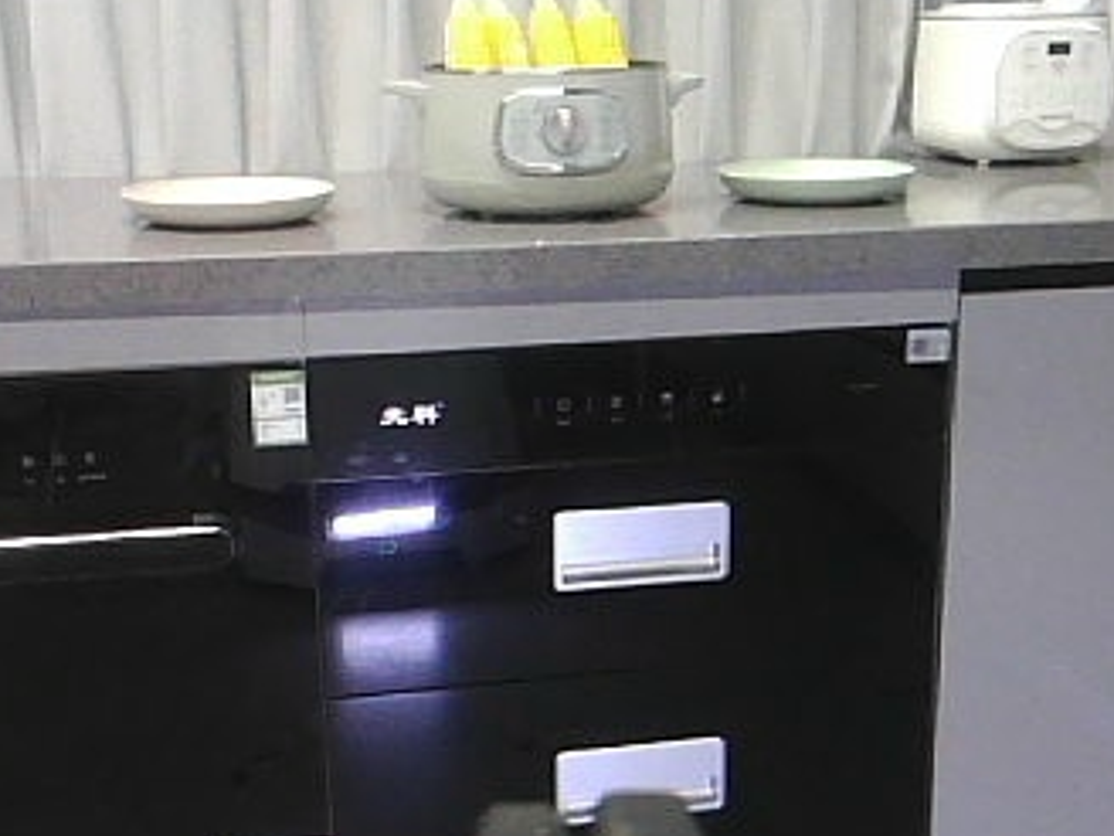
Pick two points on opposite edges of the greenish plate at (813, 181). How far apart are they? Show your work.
True size ≈ 19.3 cm
Endpoints: (721, 181), (908, 181)
Size in the image = 908 − 721 = 187 px
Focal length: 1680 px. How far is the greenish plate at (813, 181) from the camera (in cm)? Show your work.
Distance from the camera = focal length × true size / size in the image = 1680 × 19.3 / 187 = 173.4 cm
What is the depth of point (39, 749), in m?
1.450
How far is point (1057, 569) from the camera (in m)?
1.605
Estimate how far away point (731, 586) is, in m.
1.546
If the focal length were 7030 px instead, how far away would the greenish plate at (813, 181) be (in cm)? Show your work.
Distance from the camera = focal length × true size / size in the image = 7030 × 19.3 / 187 = 725.6 cm
